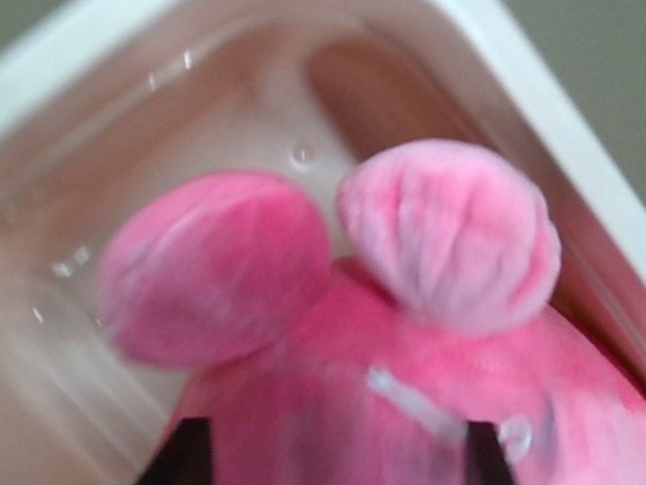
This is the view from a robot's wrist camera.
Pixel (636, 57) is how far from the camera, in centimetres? 29.2 cm.
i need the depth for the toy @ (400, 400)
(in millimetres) It's about 169 mm away.
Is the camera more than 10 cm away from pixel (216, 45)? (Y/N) Y
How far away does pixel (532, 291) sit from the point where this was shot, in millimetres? Approximately 169 mm.
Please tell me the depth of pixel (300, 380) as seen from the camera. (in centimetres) It's roughly 17.5 cm from the lens.
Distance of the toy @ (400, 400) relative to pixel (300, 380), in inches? About 1.1 in apart.
